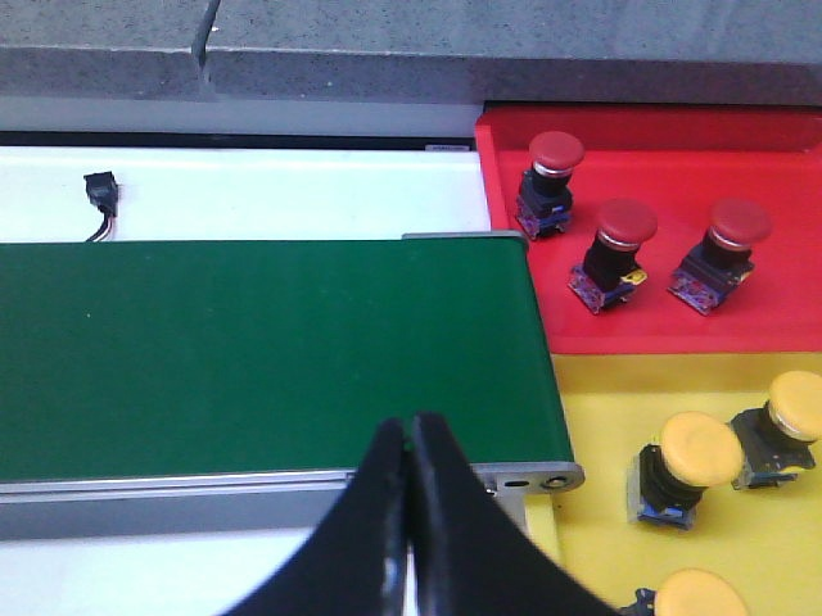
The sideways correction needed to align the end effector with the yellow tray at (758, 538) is one hundred eighty-seven millimetres to the right.
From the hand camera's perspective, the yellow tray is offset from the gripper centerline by one hundred seventy-six millimetres down.
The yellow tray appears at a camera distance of three hundred forty-seven millimetres.
